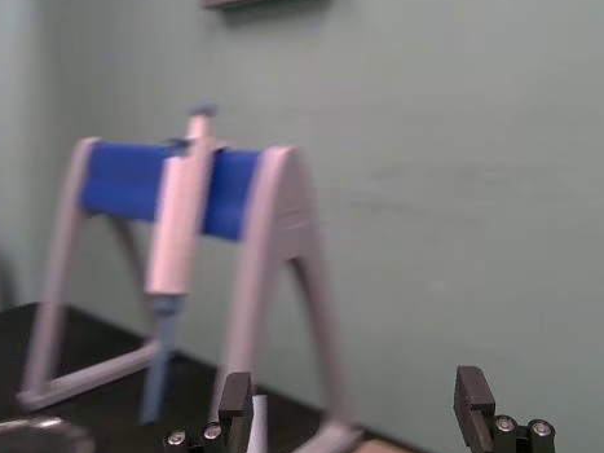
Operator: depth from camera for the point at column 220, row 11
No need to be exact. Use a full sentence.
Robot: The distance from the camera to the point at column 220, row 11 comes out to 88 cm.
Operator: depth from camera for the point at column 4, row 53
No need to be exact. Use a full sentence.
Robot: The distance from the camera to the point at column 4, row 53 comes out to 141 cm.
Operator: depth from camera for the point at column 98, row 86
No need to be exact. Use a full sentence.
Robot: The distance from the camera to the point at column 98, row 86 comes out to 115 cm.
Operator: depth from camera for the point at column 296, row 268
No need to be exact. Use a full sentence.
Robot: The distance from the camera to the point at column 296, row 268 comes out to 39 cm.
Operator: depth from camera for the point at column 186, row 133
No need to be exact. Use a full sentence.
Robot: The distance from the camera to the point at column 186, row 133 comes out to 100 cm.
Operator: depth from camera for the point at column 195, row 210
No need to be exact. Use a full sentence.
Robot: The distance from the camera to the point at column 195, row 210 comes out to 39 cm.
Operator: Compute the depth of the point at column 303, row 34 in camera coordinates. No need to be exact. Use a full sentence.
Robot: The camera is separated from the point at column 303, row 34 by 79 cm.
